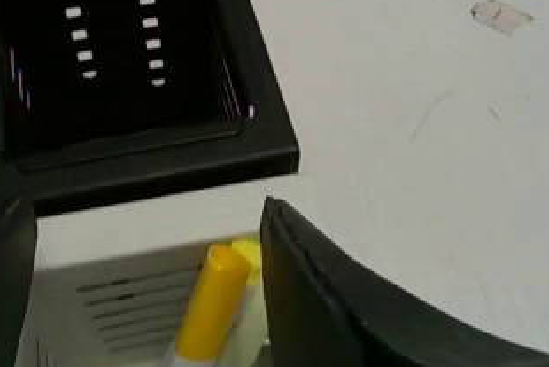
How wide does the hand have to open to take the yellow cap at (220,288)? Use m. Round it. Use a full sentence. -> The true width of the yellow cap at (220,288) is 0.01 metres.
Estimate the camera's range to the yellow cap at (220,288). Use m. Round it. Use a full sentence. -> The estimated depth of the yellow cap at (220,288) from the camera is 0.18 metres.
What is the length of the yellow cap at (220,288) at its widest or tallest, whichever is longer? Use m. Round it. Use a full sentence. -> Measured end to end, the yellow cap at (220,288) is approximately 0.03 metres.
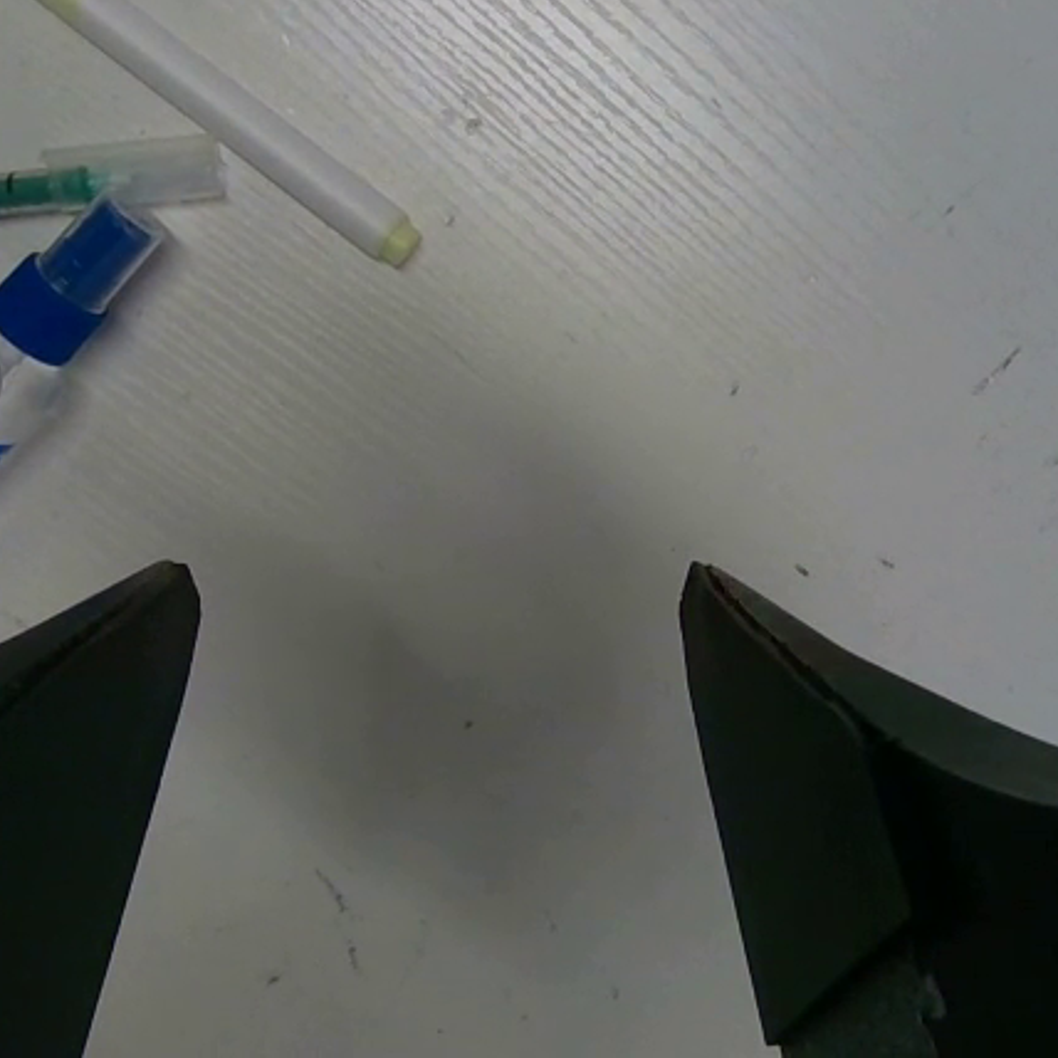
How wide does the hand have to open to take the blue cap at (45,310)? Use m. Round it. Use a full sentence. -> The true width of the blue cap at (45,310) is 0.02 metres.
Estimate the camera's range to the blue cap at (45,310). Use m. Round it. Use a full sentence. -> The estimated depth of the blue cap at (45,310) from the camera is 0.22 metres.
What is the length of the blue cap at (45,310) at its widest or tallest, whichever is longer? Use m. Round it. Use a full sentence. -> Measured end to end, the blue cap at (45,310) is approximately 0.04 metres.
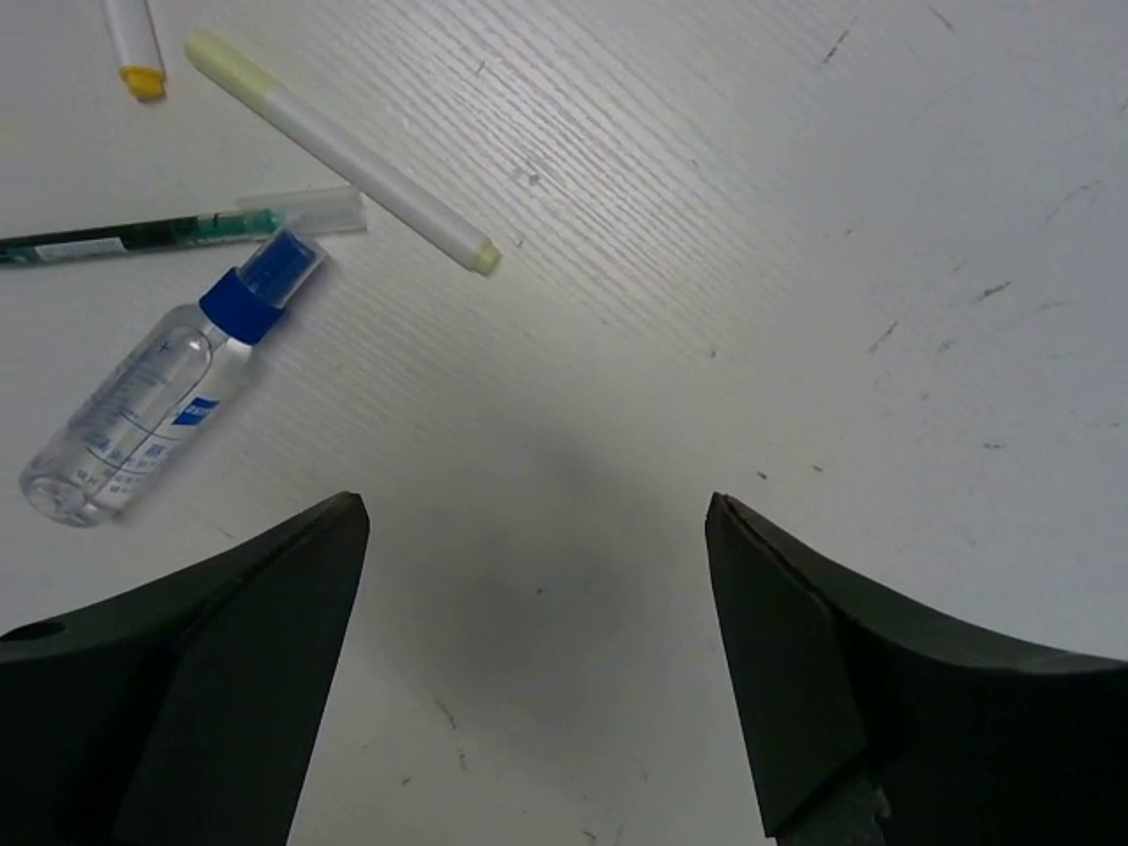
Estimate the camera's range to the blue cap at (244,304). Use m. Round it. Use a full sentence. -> The estimated depth of the blue cap at (244,304) from the camera is 0.23 metres.
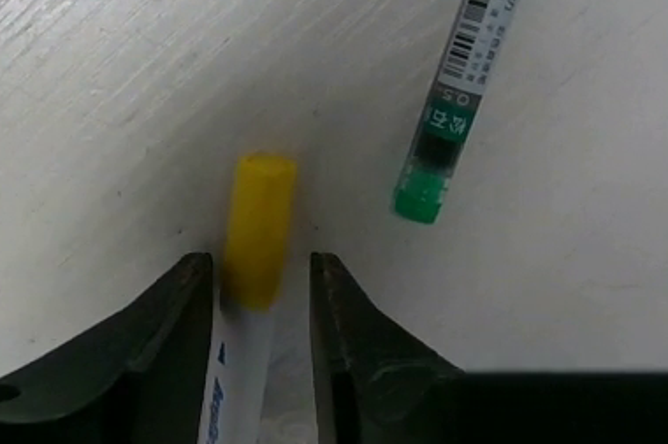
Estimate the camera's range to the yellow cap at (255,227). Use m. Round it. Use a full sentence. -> The estimated depth of the yellow cap at (255,227) from the camera is 0.14 metres.
